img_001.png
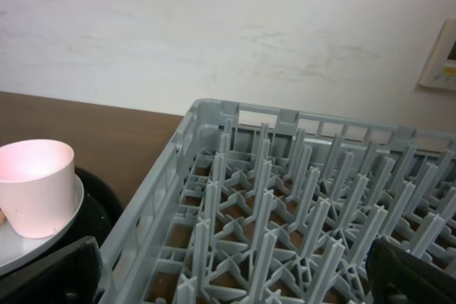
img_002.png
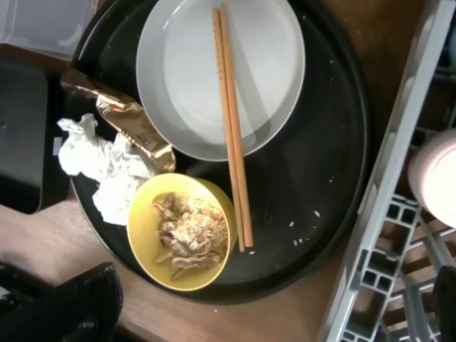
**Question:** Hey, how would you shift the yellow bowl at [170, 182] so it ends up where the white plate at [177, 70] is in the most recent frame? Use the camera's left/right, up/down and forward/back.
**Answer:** Right: 0.2 inches, up: 4.8 inches, forward: 0.4 inches

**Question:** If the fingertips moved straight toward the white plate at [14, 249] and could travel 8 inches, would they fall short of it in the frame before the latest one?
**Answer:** Yes

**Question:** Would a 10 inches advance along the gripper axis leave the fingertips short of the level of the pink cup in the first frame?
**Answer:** No

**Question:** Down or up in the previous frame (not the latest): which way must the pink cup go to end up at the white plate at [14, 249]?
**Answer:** Down

